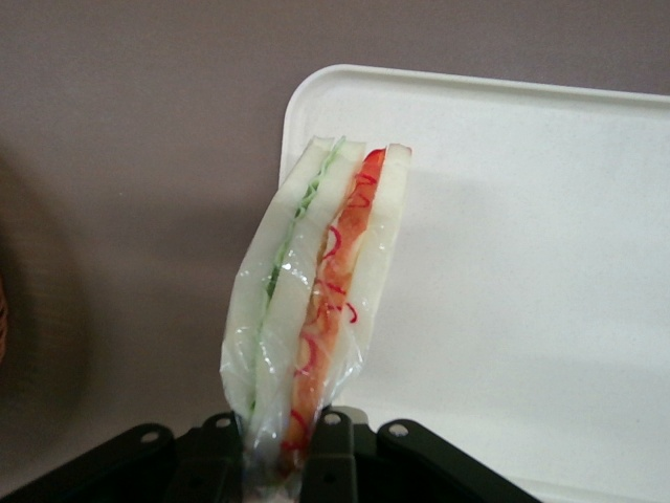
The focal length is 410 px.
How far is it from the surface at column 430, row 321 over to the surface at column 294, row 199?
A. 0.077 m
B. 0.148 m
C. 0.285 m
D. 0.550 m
B
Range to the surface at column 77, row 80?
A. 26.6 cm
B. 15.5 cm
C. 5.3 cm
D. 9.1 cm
A
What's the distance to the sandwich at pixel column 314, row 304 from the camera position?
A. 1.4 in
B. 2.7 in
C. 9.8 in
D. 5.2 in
D
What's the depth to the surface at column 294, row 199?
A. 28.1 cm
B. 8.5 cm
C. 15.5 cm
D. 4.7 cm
C
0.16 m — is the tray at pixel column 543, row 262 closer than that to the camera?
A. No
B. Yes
A
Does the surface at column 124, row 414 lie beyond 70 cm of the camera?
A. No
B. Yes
A
